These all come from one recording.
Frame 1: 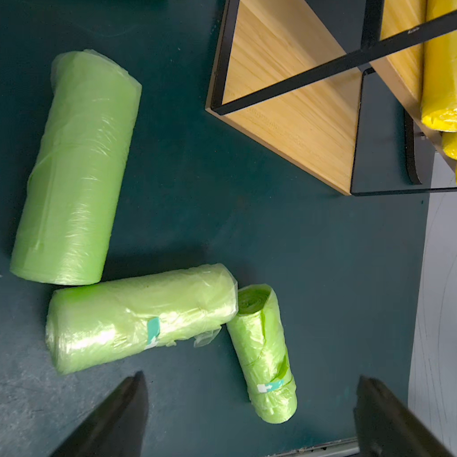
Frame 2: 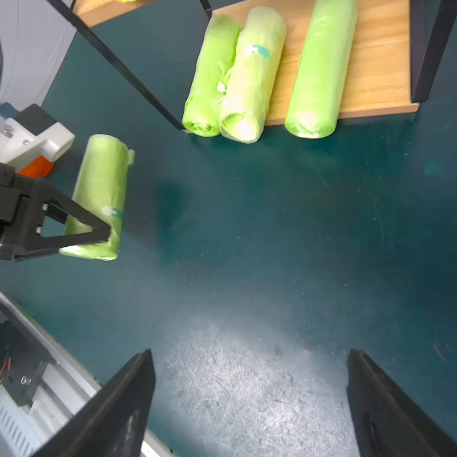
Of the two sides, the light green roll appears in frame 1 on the left.
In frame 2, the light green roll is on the left.
